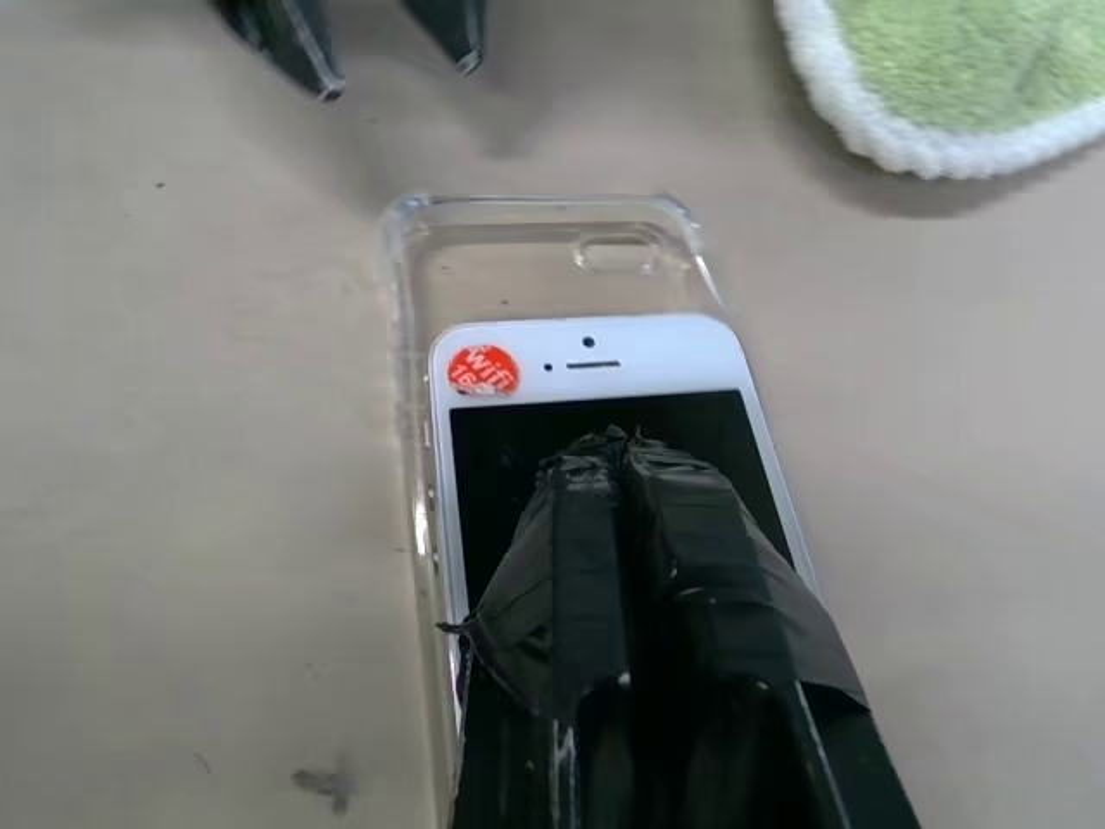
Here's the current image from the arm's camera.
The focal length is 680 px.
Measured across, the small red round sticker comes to 1.2cm.
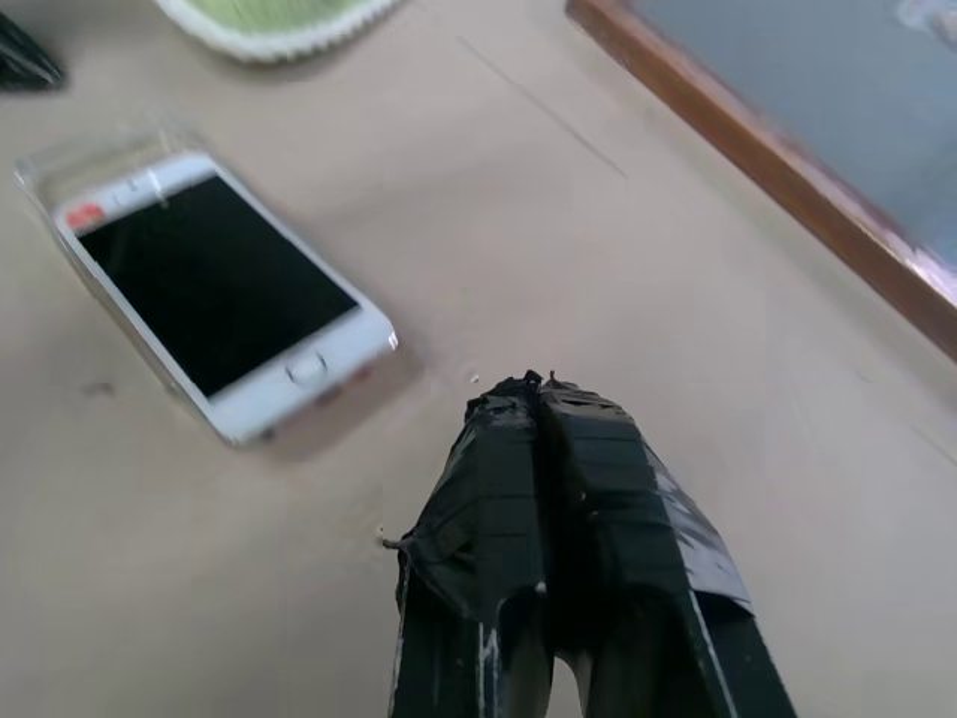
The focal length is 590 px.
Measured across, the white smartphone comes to 5.7cm.
